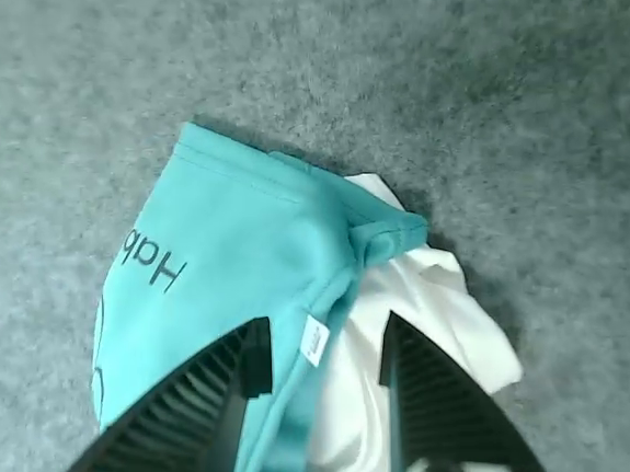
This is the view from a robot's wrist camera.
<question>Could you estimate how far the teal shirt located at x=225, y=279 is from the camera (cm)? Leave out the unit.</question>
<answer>21.0</answer>
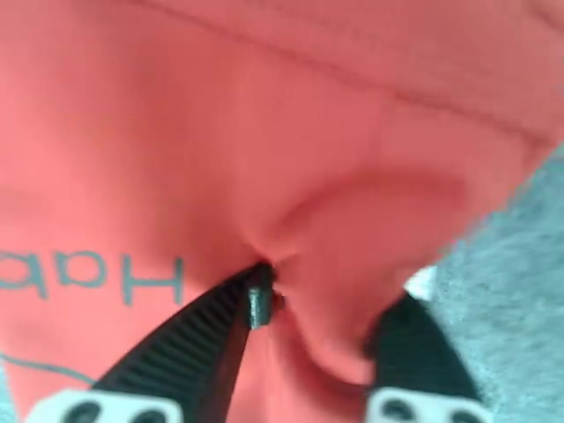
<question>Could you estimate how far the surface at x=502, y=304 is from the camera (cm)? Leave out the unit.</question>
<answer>11.7</answer>
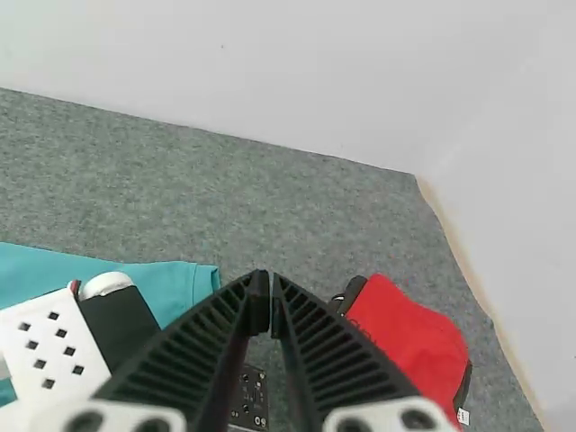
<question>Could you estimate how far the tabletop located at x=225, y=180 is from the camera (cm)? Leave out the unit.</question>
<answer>54.7</answer>
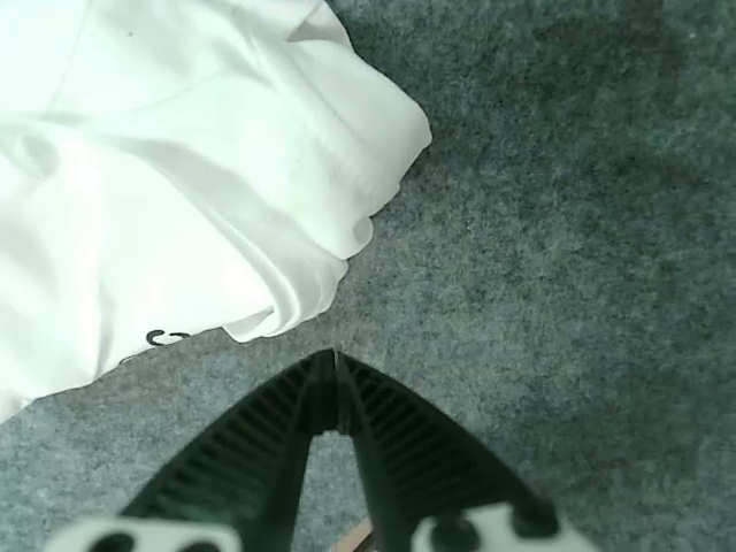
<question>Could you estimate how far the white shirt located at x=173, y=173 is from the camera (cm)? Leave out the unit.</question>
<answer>14.8</answer>
